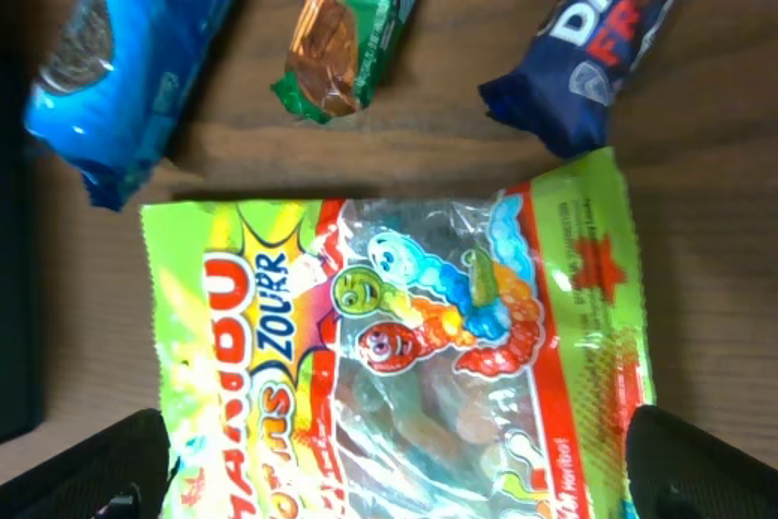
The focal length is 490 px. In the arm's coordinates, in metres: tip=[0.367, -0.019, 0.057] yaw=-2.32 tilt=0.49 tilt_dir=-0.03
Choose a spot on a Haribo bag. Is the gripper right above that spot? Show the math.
Haribo bag: pixel (405, 377)
Spot straight below the gripper: (448, 374)
Gap right in the picture ≈ -0.014 m
Gap up in the picture ≈ -0.003 m
Picture right, in the arm's axes = (cos(yaw), sin(yaw)) = (cos(-2.32), sin(-2.32)) = (-0.681, -0.732)
Picture up, in the arm's axes = (-sin(yaw), cos(yaw)) = (0.732, -0.681)
Move = gap right × picture right + gap up × picture up = -0.014 × (-0.681, -0.732) + (-0.003) × (0.732, -0.681) = (0.007, 0.012) m
Target = tip + move = (0.367, -0.019) + (0.007, 0.012) = (0.374, -0.007) m
Length of the move = √(0.007² + 0.012²) = 0.014 m
Lined up (within 0.02 m)? 0.014 < 0.02, so yes
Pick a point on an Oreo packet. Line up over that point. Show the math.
Oreo packet: pixel (119, 69)
Spot straight below the gripper: (448, 374)
Gap right in the picture ≈ -0.104 m
Gap up in the picture ≈ 0.093 m
Picture right, in the arm's axes = (cos(yaw), sin(yaw)) = (cos(-2.32), sin(-2.32)) = (-0.681, -0.732)
Picture up, in the arm's axes = (-sin(yaw), cos(yaw)) = (0.732, -0.681)
Move = gap right × picture right + gap up × picture up = -0.104 × (-0.681, -0.732) + 0.093 × (0.732, -0.681) = (0.139, 0.013) m
Target = tip + move = (0.367, -0.019) + (0.139, 0.013) = (0.506, -0.006) m
Length of the move = √(0.139² + 0.013²) = 0.140 m
Lined up to begin with (within 0.02 m)? 0.140 ≥ 0.02, so no
